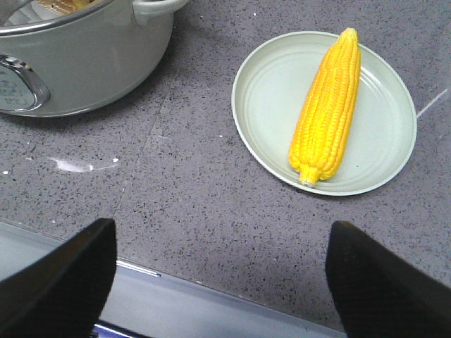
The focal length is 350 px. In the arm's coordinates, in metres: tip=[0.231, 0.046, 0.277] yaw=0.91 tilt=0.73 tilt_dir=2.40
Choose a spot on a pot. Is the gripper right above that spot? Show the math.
Pot: at (74, 63)
Spot straight below the gripper: (204, 272)
Gap right in the image ≈ -0.110 m
Gap up in the image ≈ 0.154 m
Image right, in the arm's axes = (cos(yaw), sin(yaw)) = (cos(0.91), sin(0.91)) = (0.614, 0.790)
Image up, in the arm's axes = (-sin(yaw), cos(yaw)) = (-0.790, 0.614)
Move = gap right × image right + gap up × image up = -0.110 × (0.614, 0.790) + 0.154 × (-0.790, 0.614) = (-0.189, 0.008) m
Goal = tip + move = (0.231, 0.046) + (-0.189, 0.008) = (0.042, 0.054) m
Distance to move = √((-0.189)² + 0.008²) = 0.189 m
Lined up (within 0.02 m)? 0.189 ≥ 0.02, so no
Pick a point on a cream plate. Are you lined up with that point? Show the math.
Cream plate: at (275, 77)
Spot straight below the gripper: (204, 272)
Gap right in the image ≈ 0.074 m
Gap up in the image ≈ 0.211 m
Image right, in the arm's axes = (cos(yaw), sin(yaw)) = (cos(0.91), sin(0.91)) = (0.614, 0.790)
Image up, in the arm's axes = (-sin(yaw), cos(yaw)) = (-0.790, 0.614)
Move = gap right × image right + gap up × image up = 0.074 × (0.614, 0.790) + 0.211 × (-0.790, 0.614) = (-0.121, 0.188) m
Goal = tip + move = (0.231, 0.046) + (-0.121, 0.188) = (0.110, 0.234) m
Distance to move = √((-0.121)² + 0.188²) = 0.224 m
Lined up (within 0.02 m)? 0.224 ≥ 0.02, so no
